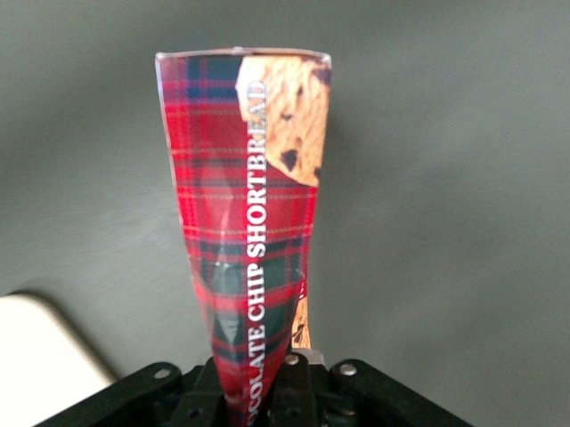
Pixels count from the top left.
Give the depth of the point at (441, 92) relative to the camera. About 0.222 m.
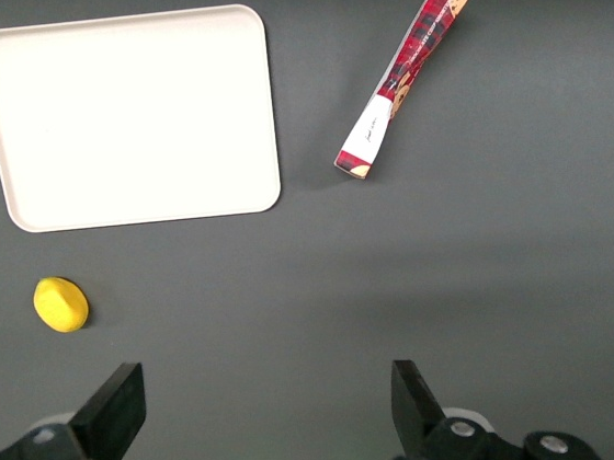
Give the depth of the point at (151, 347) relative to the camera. About 0.633 m.
